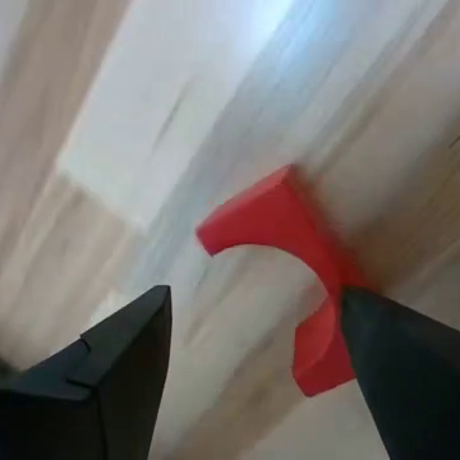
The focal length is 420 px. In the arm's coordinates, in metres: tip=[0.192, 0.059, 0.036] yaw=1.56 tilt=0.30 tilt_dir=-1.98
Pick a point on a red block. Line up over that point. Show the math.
Red block: at (268, 216)
Going straight down, the gripper lands at: (275, 264)
Error right in the picture ~ -0.001 m
Error up in the picture ~ 0.020 m
Picture right, in the arm's axes = (cos(yaw), sin(yaw)) = (cos(1.56), sin(1.56)) = (0.011, 1.000)
Picture up, in the arm's axes = (-sin(yaw), cos(yaw)) = (-1.000, 0.011)
Move = error right * picture right + error up * picture up = -0.001 * (0.011, 1.000) + 0.020 * (-1.000, 0.011) = (-0.020, -0.001) m
New position = tip + move = (0.192, 0.059) + (-0.020, -0.001) = (0.172, 0.058) m
Distance to move = sqrt((-0.020)**2 + (-0.001)**2) = 0.02002 m
Lined up before moving (within 0.02 m)? 0.02002 >= 0.02, so no
